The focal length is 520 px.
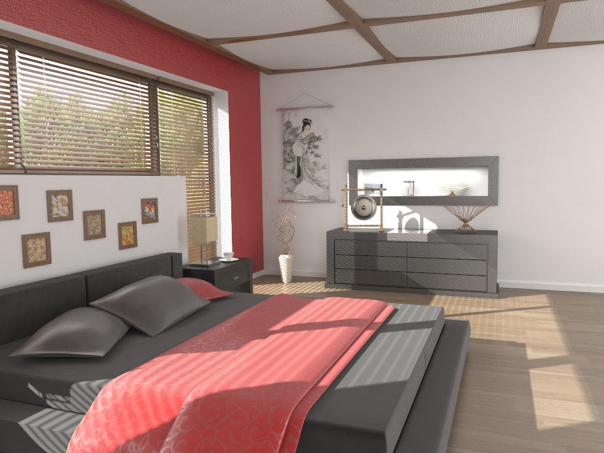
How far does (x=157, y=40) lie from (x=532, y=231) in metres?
4.03

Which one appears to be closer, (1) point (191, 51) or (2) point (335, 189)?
(1) point (191, 51)

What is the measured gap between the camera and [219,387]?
6.56 ft

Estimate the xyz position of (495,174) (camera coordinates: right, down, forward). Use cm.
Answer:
(200, -53, 541)

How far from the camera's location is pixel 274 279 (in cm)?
613

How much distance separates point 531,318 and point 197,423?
10.8 ft

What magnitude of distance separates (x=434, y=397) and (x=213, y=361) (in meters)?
0.99

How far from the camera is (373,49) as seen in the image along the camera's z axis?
16.1 feet

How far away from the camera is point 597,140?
200 inches

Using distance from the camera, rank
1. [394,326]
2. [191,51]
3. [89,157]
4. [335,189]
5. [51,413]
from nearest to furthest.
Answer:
[51,413] < [394,326] < [89,157] < [191,51] < [335,189]

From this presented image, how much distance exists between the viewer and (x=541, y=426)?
2.41 m

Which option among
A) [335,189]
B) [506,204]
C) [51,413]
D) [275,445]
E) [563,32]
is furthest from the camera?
[335,189]

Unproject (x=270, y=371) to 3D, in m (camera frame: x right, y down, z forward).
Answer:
(-0.13, 0.60, 2.15)

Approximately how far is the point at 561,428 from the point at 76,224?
304 centimetres

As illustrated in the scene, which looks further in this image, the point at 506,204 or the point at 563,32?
the point at 506,204

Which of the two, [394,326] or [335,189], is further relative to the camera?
[335,189]

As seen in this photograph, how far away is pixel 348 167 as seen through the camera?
5978 millimetres

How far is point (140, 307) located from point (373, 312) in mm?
1357

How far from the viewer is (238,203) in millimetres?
5810

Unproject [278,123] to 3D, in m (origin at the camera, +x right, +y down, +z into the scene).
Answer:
(-0.29, -1.23, 6.24)

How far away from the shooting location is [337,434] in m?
1.78

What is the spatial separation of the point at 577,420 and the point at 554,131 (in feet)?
11.5

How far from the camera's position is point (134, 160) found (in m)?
4.44
